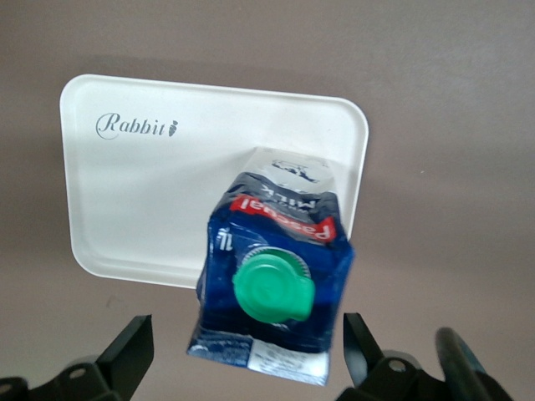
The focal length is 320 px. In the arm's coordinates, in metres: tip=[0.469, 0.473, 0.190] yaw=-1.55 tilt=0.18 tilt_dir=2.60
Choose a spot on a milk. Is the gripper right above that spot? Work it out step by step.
Milk: at (276, 251)
Going straight down, the gripper lands at: (248, 319)
Gap right in the image: about 0.015 m
Gap up in the image: about 0.040 m
Image right, in the arm's axes = (cos(yaw), sin(yaw)) = (cos(-1.55), sin(-1.55)) = (0.021, -1.000)
Image up, in the arm's axes = (-sin(yaw), cos(yaw)) = (1.000, 0.021)
Move = gap right * image right + gap up * image up = 0.015 * (0.021, -1.000) + 0.040 * (1.000, 0.021) = (0.040, -0.014) m
Goal = tip + move = (0.469, 0.473) + (0.040, -0.014) = (0.509, 0.459) m
Distance to move = sqrt(0.040^2 + (-0.014)^2) = 0.042 m
Lined up (within 0.02 m)? 0.042 >= 0.02, so no
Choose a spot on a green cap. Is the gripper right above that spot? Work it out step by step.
Green cap: at (272, 288)
Going straight down, the gripper lands at: (248, 319)
Gap right in the image: about 0.014 m
Gap up in the image: about 0.026 m
Image right, in the arm's axes = (cos(yaw), sin(yaw)) = (cos(-1.55), sin(-1.55)) = (0.021, -1.000)
Image up, in the arm's axes = (-sin(yaw), cos(yaw)) = (1.000, 0.021)
Move = gap right * image right + gap up * image up = 0.014 * (0.021, -1.000) + 0.026 * (1.000, 0.021) = (0.026, -0.013) m
Goal = tip + move = (0.469, 0.473) + (0.026, -0.013) = (0.495, 0.460) m
Distance to move = sqrt(0.026^2 + (-0.013)^2) = 0.029 m
Lined up (within 0.02 m)? 0.029 >= 0.02, so no
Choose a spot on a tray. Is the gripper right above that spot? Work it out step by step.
Tray: at (168, 192)
Going straight down, the gripper lands at: (248, 319)
Gap right in the image: about -0.115 m
Gap up in the image: about 0.019 m
Image right, in the arm's axes = (cos(yaw), sin(yaw)) = (cos(-1.55), sin(-1.55)) = (0.021, -1.000)
Image up, in the arm's axes = (-sin(yaw), cos(yaw)) = (1.000, 0.021)
Move = gap right * image right + gap up * image up = -0.115 * (0.021, -1.000) + 0.019 * (1.000, 0.021) = (0.017, 0.115) m
Goal = tip + move = (0.469, 0.473) + (0.017, 0.115) = (0.486, 0.588) m
Distance to move = sqrt(0.017^2 + 0.115^2) = 0.116 m
Lined up (within 0.02 m)? 0.116 >= 0.02, so no
